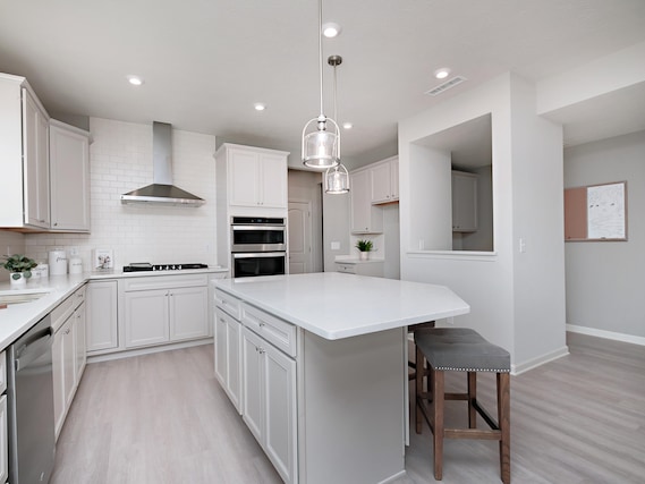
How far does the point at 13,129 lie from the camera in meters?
2.22

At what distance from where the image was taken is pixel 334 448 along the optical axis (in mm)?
1443

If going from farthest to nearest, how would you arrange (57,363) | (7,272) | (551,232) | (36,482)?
1. (551,232)
2. (7,272)
3. (57,363)
4. (36,482)

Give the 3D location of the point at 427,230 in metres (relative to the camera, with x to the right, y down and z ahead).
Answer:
(1.29, -0.14, 4.03)

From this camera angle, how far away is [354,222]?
5.54 meters

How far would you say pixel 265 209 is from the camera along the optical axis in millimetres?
4211

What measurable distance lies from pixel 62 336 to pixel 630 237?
5.54 meters

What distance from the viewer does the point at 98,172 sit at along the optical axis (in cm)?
365

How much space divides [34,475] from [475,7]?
3413 millimetres

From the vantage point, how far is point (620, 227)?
3.89 metres

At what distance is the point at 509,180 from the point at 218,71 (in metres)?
2.79

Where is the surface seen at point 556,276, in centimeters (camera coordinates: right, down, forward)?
(238, 35, 340)

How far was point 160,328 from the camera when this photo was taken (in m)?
3.51

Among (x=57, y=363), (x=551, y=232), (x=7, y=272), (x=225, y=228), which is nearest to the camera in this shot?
(x=57, y=363)

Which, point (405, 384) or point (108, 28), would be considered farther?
point (108, 28)

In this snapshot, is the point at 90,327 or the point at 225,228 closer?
the point at 90,327

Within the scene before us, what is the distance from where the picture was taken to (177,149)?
13.5 ft

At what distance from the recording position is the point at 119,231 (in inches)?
148

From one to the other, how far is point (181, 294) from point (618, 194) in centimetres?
521

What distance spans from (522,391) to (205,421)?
7.95 ft

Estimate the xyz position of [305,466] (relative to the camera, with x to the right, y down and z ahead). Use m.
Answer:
(-0.08, 0.96, 1.36)

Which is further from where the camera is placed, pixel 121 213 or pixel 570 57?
pixel 121 213

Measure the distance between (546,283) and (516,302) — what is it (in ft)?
1.94
